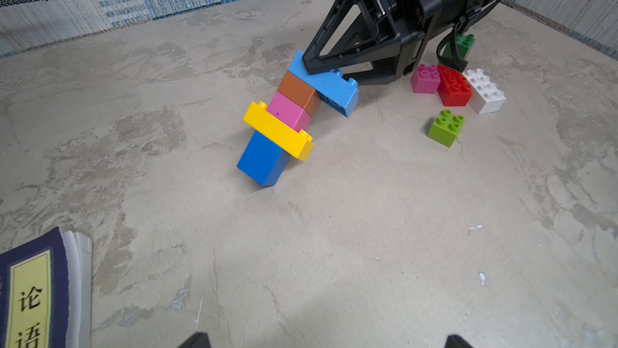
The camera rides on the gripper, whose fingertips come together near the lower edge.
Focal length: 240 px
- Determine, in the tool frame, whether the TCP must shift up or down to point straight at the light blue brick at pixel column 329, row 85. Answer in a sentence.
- It's up.
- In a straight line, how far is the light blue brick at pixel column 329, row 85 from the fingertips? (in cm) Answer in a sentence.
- It's 19.9 cm.
